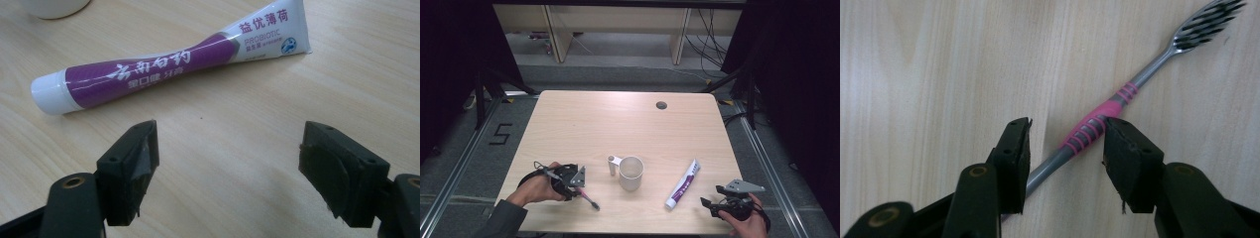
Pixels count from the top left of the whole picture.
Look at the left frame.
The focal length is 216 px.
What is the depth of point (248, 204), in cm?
12.2
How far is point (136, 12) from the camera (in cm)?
21.4
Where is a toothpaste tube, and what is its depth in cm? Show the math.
Pixel: (169, 68)
Endpoints: (32, 92), (305, 23)
Size in pixels = √((305 - 32)² + (92 - 23)²) = 282 px
True size ≈ 19.4 cm
Depth = focal length × true size / size in pixels = 216 × 19.4 / 282 = 14.9 cm
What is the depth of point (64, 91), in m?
0.136
